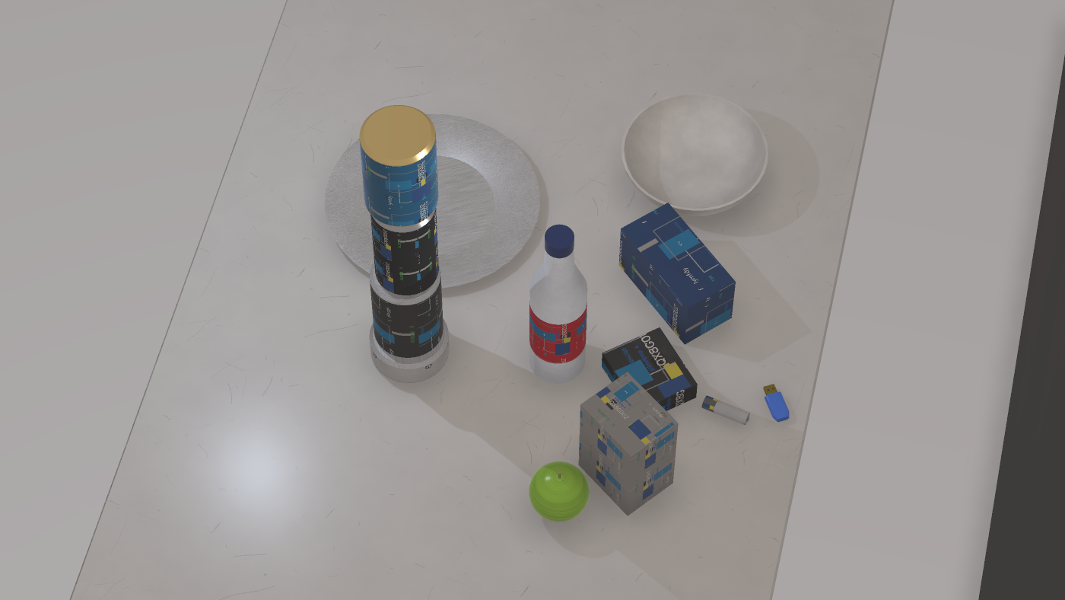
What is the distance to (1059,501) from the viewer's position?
265.0 cm

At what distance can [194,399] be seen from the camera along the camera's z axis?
297.2 centimetres

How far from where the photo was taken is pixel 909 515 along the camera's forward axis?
12.491 ft

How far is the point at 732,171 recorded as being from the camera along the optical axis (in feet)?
10.285

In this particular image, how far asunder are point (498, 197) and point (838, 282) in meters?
1.029

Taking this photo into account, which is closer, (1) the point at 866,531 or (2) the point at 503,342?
(2) the point at 503,342

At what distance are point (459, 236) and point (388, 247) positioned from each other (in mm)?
293

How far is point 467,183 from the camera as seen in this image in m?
3.127

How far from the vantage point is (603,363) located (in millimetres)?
2984

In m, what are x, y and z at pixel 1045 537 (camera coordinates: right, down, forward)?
(0.504, 0.233, 2.737)

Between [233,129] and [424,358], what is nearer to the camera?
[424,358]

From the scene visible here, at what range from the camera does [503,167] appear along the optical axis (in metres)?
3.130

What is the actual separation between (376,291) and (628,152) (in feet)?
1.279

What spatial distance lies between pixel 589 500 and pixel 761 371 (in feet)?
0.805

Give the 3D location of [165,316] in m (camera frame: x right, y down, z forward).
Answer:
(-0.525, 0.023, 3.986)

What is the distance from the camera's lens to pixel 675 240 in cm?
300.1
